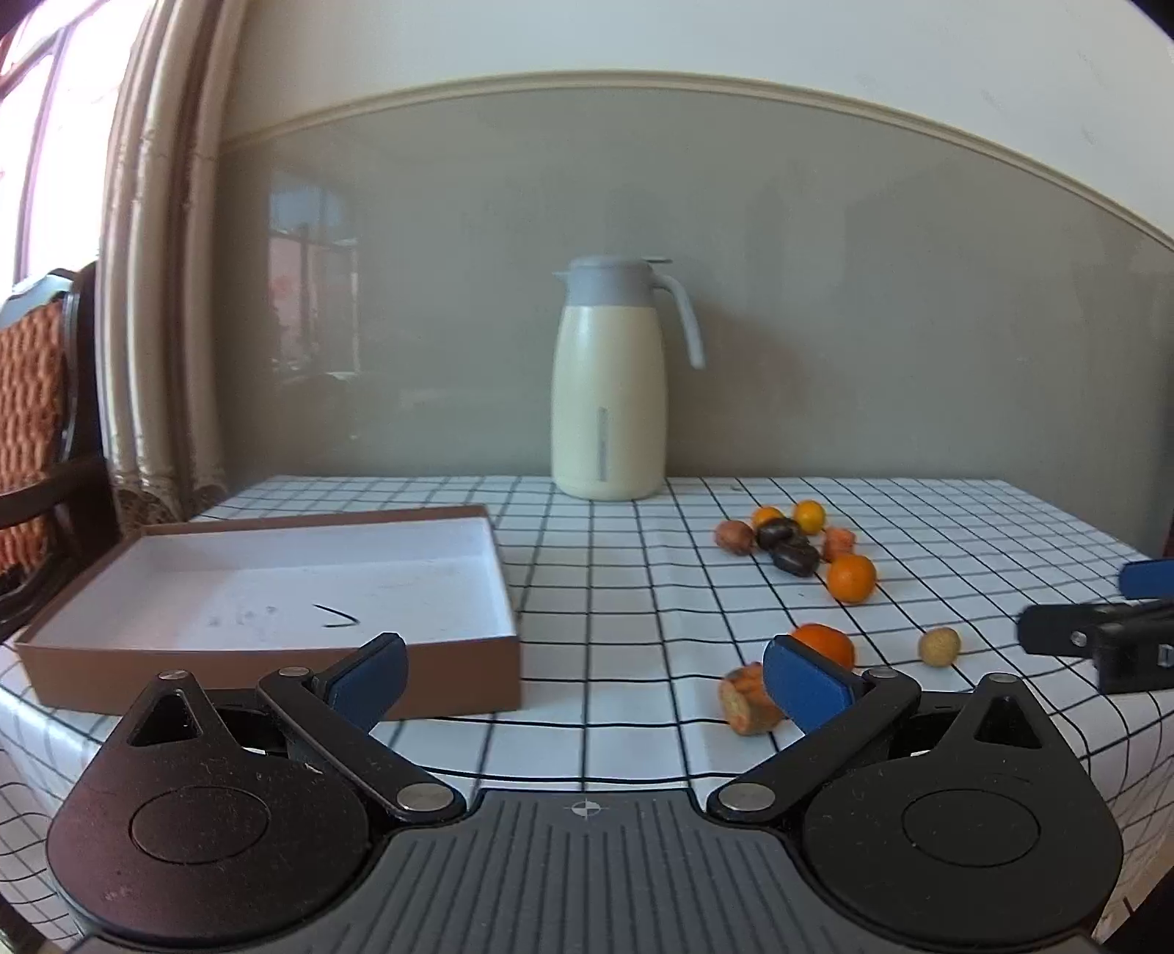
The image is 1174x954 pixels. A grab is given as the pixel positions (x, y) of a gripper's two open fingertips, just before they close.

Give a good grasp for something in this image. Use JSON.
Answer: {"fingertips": [[886, 649], [983, 662]]}

